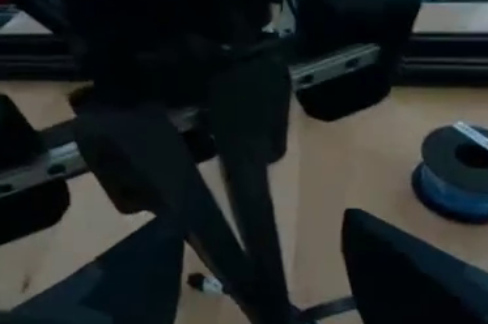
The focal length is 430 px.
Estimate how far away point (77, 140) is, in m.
0.149
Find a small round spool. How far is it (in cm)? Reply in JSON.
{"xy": [465, 180], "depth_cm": 27.6}
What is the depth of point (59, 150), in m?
0.153
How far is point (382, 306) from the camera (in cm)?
8.5
